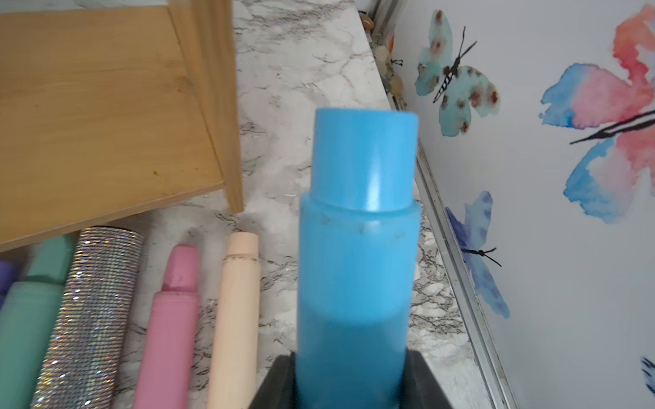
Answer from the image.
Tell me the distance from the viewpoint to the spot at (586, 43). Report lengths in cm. 22.0 centimeters
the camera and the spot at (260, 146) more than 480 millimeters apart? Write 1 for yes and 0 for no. 0
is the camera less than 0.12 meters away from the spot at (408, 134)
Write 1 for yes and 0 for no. 1
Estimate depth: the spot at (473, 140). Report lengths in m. 0.340 meters
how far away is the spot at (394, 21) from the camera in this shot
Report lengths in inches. 17.2 inches
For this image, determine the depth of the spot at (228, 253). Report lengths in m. 0.254 meters
